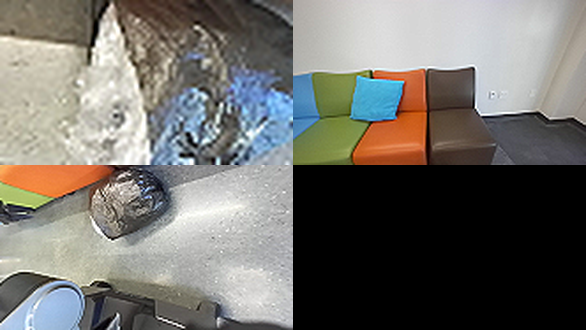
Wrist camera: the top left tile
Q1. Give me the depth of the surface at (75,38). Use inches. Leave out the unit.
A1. 22.2

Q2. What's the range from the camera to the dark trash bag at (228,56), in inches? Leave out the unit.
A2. 15.8

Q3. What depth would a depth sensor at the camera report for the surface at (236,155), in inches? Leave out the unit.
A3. 18.3

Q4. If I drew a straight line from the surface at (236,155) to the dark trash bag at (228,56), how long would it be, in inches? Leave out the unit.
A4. 6.0

